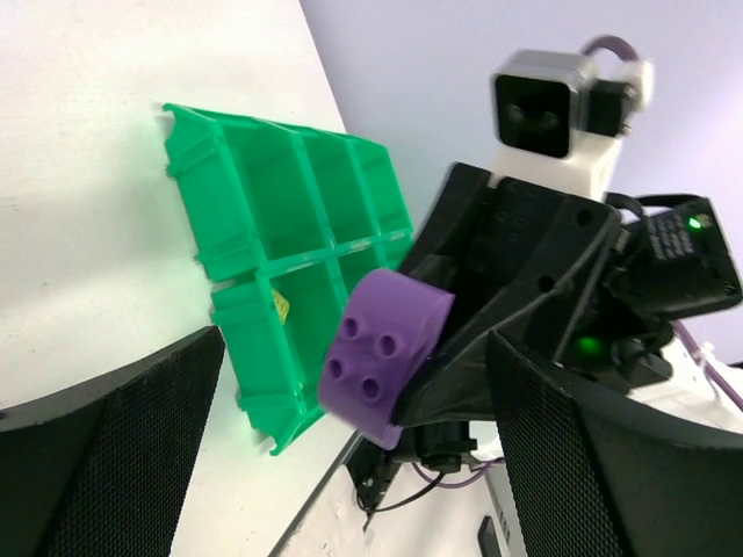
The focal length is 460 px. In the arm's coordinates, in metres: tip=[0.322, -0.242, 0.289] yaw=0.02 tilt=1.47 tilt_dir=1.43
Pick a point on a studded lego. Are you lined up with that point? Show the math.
Studded lego: pixel (383, 354)
Spot straight below the gripper: left of the image
Offset right in the image ~ 0.011 m
Offset up in the image ~ -0.003 m
Image right, in the arm's axes = (cos(yaw), sin(yaw)) = (cos(0.02), sin(0.02)) = (1.000, 0.020)
Image up, in the arm's axes = (-sin(yaw), cos(yaw)) = (-0.020, 1.000)
Move = offset right * image right + offset up * image up = 0.011 * (1.000, 0.020) + (-0.003) * (-0.020, 1.000) = (0.011, -0.003) m
New position = tip + move = (0.322, -0.242) + (0.011, -0.003) = (0.333, -0.245) m
Length of the move = sqrt(0.011**2 + (-0.003)**2) = 0.011 m
Lined up (within 0.02 m)? 0.011 < 0.02, so yes
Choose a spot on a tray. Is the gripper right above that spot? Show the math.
Tray: pixel (290, 231)
Spot straight below the gripper: left of the image
Offset right in the image ~ 0.192 m
Offset up in the image ~ 0.236 m
Image right, in the arm's axes = (cos(yaw), sin(yaw)) = (cos(0.02), sin(0.02)) = (1.000, 0.020)
Image up, in the arm's axes = (-sin(yaw), cos(yaw)) = (-0.020, 1.000)
Move = offset right * image right + offset up * image up = 0.192 * (1.000, 0.020) + 0.236 * (-0.020, 1.000) = (0.187, 0.240) m
New position = tip + move = (0.322, -0.242) + (0.187, 0.240) = (0.509, -0.002) m
Length of the move = sqrt(0.187**2 + 0.240**2) = 0.304 m
Lined up (within 0.02 m)? 0.304 >= 0.02, so no
